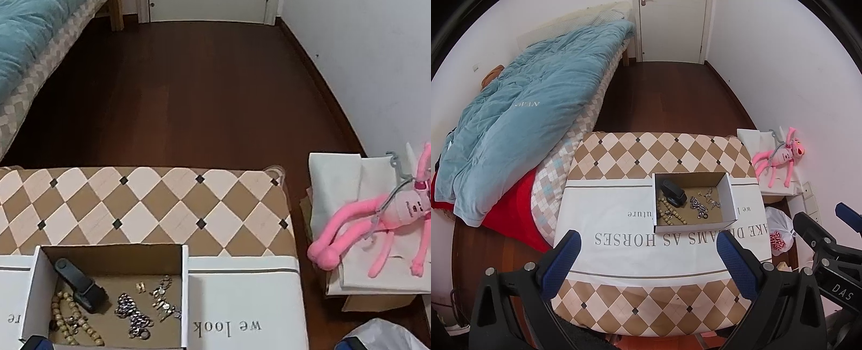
The straight-line distance between the cloth-covered table located at <239, 321> and the shallow cardboard box located at <34, 292> is two hundred forty-nine millimetres.
The distance from the pink plush toy located at <396, 211> to the surface at <383, 144> is three hundred eighty millimetres.
The vector from the black watch located at <81, 284> to the surface at <62, 95> has a length of one thousand three hundred ninety-three millimetres.
Between the cloth-covered table located at <239, 321> and the surface at <62, 95>, the one that lies farther from the camera is the surface at <62, 95>.
The black watch located at <81, 284> appears at a camera distance of three hundred forty-four millimetres.
Along the camera's viewing axis, the pink plush toy located at <396, 211> is seven hundred sixty-nine millimetres out.
